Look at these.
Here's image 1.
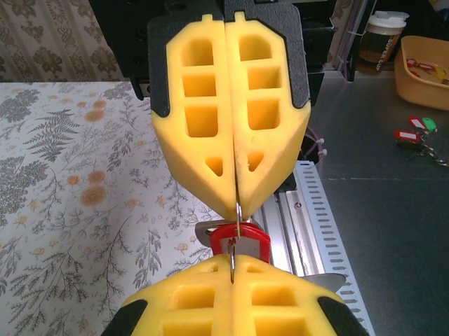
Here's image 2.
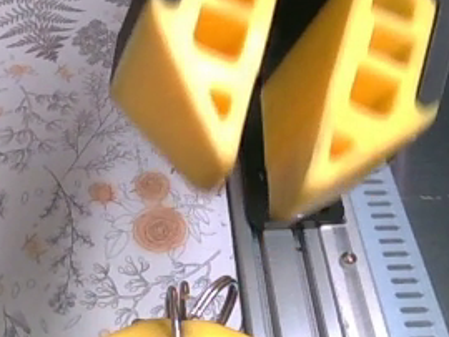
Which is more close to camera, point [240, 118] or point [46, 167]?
point [240, 118]
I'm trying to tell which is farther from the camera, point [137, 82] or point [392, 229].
point [392, 229]
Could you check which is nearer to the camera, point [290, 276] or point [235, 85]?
point [235, 85]
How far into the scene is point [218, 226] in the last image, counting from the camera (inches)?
19.0
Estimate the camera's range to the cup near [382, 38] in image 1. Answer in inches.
25.8
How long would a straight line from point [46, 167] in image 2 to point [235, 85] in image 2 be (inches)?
15.9
